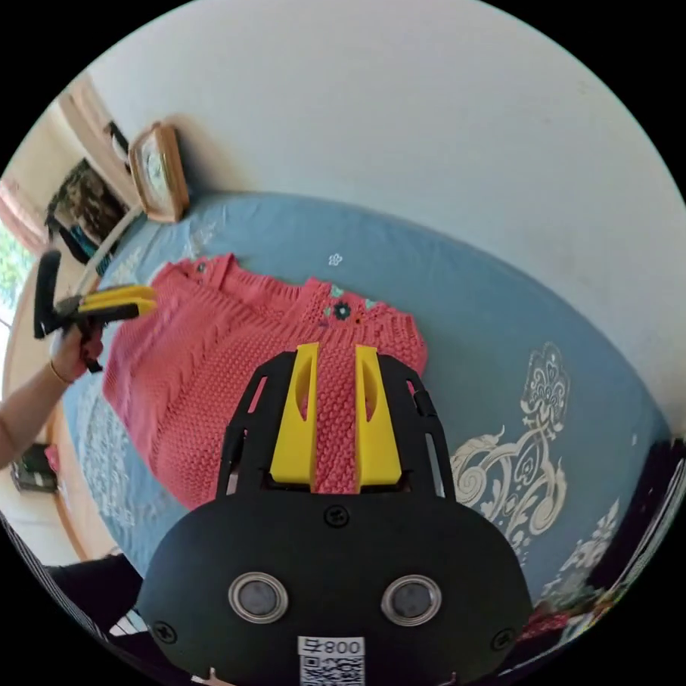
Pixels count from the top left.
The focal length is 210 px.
[request] Of pixel (524, 393) and pixel (332, 244), which is a longer way from the camera? Tell me briefly.
[reply] Of pixel (524, 393) and pixel (332, 244), the one farther from the camera is pixel (332, 244).
[request] Measure pixel (510, 303) to pixel (262, 185), straight line. Tell me briefly.
[reply] A straight line from pixel (510, 303) to pixel (262, 185) would be 57.2 centimetres long.
[request] Which of pixel (262, 185) or pixel (510, 303) is the shorter distance from the camera? Tell me briefly.
[reply] Comparing pixel (262, 185) and pixel (510, 303), the smaller distance from the camera belongs to pixel (510, 303).
